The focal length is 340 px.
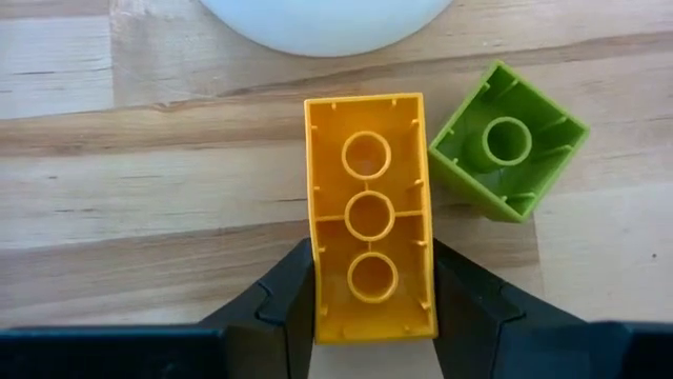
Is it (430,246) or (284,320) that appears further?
(430,246)

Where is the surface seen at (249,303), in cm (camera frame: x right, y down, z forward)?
(-1.7, 2.1, 6.5)

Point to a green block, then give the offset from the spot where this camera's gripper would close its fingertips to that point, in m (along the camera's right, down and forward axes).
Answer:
(508,142), offset (0.037, -0.033, -0.015)

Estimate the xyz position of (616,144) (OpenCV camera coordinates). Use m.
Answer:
(0.091, -0.016, 0.111)

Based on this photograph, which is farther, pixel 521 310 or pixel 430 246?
pixel 430 246

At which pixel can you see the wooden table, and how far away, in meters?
(125,211), 0.113 meters

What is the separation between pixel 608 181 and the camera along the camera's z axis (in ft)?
0.363

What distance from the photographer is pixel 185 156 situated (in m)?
0.114

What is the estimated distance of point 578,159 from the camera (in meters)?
0.111

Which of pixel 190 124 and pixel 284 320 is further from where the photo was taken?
pixel 190 124

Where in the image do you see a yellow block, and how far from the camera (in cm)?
[367,215], 9.3 cm

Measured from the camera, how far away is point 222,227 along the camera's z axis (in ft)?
0.368

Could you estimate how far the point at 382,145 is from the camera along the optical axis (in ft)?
0.294

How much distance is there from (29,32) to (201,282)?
10.5 cm

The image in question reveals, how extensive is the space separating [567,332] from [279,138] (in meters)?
0.093

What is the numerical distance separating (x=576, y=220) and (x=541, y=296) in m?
0.027

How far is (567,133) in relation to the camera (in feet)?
0.298

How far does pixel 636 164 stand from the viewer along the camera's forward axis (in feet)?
0.363

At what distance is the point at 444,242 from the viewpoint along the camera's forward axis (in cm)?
11.1
